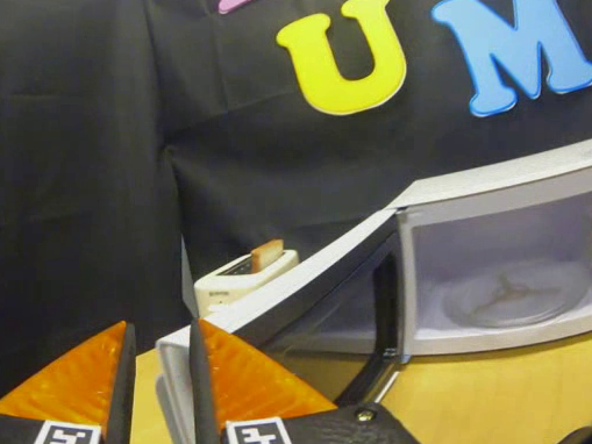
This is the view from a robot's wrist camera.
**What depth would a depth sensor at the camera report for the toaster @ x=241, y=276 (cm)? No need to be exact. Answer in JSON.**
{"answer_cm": 59}

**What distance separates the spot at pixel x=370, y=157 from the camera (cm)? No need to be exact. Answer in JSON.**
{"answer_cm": 88}

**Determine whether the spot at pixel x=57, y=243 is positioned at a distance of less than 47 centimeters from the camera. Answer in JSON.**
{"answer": false}

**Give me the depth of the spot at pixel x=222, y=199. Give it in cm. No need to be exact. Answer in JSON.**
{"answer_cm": 109}

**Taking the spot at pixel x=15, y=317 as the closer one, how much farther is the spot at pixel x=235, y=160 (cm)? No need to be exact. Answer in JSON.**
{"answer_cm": 37}

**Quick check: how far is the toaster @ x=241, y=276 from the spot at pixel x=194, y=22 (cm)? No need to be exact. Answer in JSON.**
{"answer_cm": 94}

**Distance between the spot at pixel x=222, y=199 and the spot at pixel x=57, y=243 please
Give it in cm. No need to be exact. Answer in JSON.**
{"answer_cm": 49}

